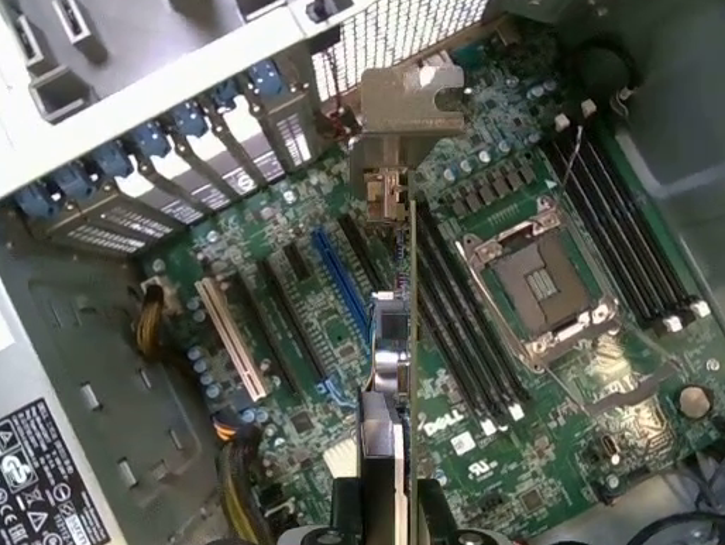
The surface at x=0, y=490 is at a depth of 21.5 cm.
Of the surface at x=2, y=517 and the surface at x=484, y=127, the one with the larger depth is the surface at x=484, y=127.
Between the surface at x=13, y=544 and the surface at x=466, y=290, the greater distance from the camera belongs to the surface at x=466, y=290.
The depth of the surface at x=584, y=482 is 35.6 cm.
The surface at x=681, y=24 has a depth from the camera of 27.3 cm.
